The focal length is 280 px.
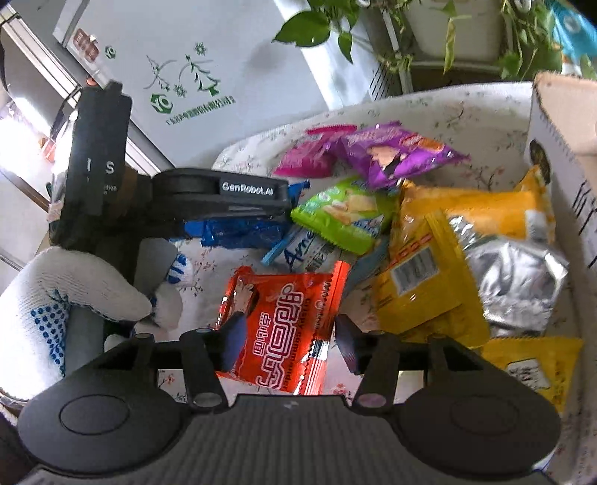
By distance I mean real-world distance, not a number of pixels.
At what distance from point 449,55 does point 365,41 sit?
30.0 cm

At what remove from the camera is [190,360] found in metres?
0.074

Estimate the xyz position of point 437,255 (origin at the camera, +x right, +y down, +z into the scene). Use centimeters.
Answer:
(6.9, 0.0, 11.9)

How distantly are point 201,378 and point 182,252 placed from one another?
10.58 inches

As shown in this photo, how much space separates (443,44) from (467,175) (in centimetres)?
41.9

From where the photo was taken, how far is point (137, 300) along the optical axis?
126mm

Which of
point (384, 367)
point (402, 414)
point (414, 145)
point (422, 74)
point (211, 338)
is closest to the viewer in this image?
point (402, 414)

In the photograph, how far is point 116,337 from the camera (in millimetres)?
121

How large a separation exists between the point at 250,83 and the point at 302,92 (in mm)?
81

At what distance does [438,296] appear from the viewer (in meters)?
0.115

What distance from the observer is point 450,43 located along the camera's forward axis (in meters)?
0.191

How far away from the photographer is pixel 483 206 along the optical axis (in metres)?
0.133

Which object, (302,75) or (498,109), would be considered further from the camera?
(302,75)

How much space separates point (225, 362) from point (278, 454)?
59 mm

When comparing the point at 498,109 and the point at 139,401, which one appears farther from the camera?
the point at 498,109

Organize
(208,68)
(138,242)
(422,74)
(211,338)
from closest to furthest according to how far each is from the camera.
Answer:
(211,338), (138,242), (208,68), (422,74)

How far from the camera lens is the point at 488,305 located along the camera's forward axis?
0.117 metres

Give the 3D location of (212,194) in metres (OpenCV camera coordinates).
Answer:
(-0.042, -0.032, 0.142)

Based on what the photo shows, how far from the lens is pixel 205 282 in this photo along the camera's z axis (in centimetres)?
26.5

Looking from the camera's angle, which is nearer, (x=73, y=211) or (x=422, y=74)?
(x=73, y=211)

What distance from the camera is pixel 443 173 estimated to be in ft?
0.704

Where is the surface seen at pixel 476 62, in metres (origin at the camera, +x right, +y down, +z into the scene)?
(0.371, -0.385, 0.359)

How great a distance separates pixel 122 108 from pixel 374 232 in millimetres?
172
